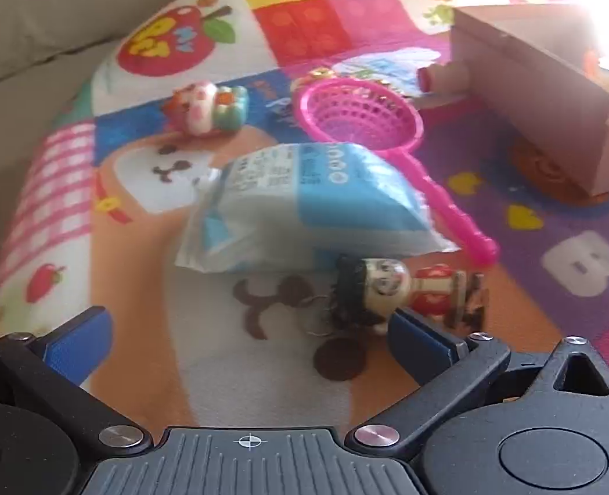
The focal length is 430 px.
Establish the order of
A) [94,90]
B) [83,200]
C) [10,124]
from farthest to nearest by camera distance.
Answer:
[10,124], [94,90], [83,200]

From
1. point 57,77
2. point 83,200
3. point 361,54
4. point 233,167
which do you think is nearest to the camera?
point 233,167

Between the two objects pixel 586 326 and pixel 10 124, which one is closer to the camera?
pixel 586 326

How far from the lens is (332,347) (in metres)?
0.18

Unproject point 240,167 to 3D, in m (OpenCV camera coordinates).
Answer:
(-0.032, -0.040, 0.216)

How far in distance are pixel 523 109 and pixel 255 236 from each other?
214 mm

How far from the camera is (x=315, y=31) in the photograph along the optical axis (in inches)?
17.87

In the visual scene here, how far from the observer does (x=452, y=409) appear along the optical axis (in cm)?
7.6

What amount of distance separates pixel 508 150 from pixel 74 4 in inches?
46.04

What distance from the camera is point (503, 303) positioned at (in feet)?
0.61

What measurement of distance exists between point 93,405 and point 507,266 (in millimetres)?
193

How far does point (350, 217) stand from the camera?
0.607 feet

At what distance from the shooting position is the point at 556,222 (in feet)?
0.71

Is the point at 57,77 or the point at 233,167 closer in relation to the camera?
the point at 233,167

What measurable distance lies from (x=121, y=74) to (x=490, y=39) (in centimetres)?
36.3

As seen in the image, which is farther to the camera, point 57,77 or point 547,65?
point 57,77

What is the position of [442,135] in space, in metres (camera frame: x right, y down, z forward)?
(0.101, -0.078, 0.295)

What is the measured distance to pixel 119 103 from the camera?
0.39 metres

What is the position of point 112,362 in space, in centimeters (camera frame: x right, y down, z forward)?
(-8.5, 5.4, 18.0)

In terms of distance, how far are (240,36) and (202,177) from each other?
234mm

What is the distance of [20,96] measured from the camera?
0.78 metres

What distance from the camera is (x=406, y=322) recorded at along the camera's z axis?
0.421ft

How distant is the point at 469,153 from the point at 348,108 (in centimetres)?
8.9
